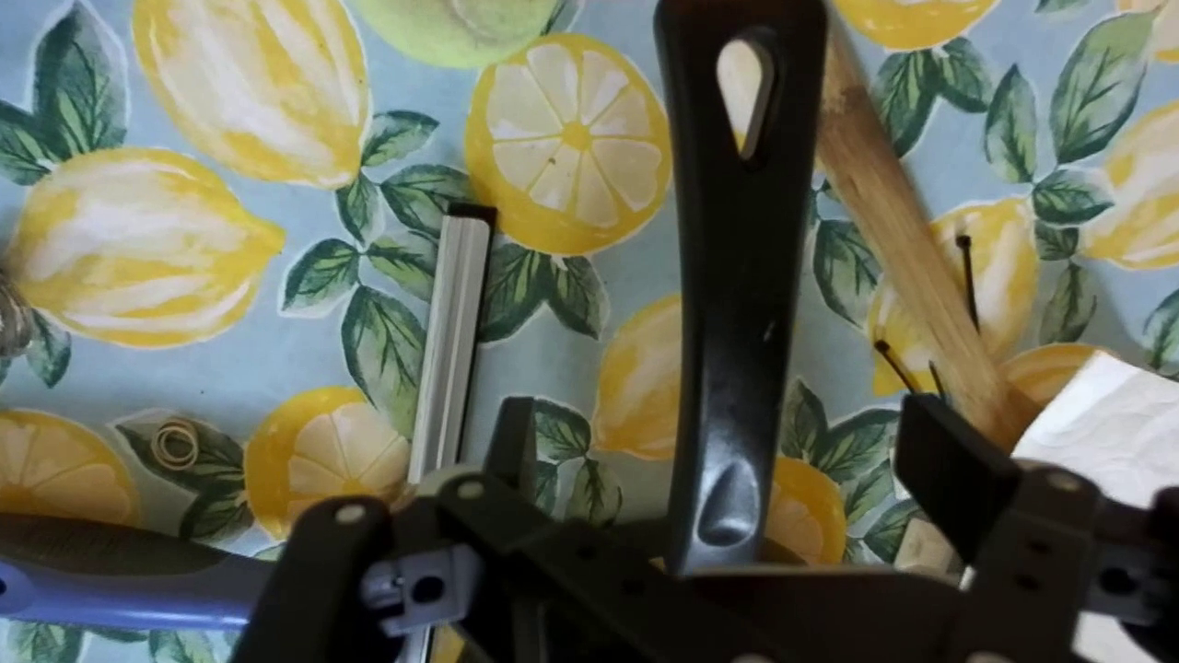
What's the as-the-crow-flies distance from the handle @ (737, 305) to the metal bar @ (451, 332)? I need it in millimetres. 129
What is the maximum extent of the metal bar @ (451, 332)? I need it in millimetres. 101
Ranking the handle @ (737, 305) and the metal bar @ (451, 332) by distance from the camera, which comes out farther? metal bar
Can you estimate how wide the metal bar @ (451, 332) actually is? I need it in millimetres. 18
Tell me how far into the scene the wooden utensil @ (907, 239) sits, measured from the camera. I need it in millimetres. 265
